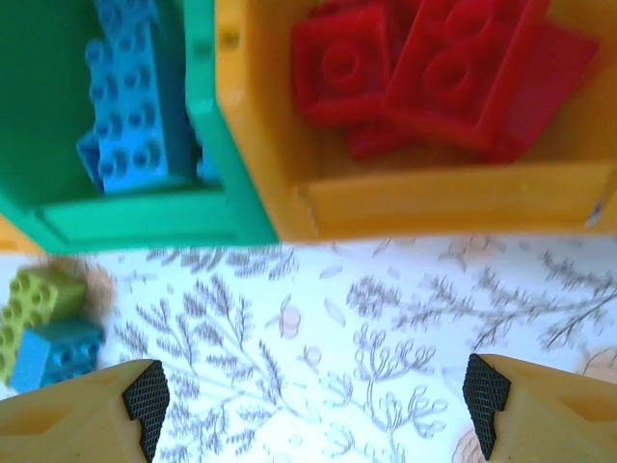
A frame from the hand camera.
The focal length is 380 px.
Input: How much must you move, and which ways, to put your fingers on the blue brick at <142, 129>?
Output: Left: 6.7 cm, then up: 4.6 cm, then forward: 8.2 cm.
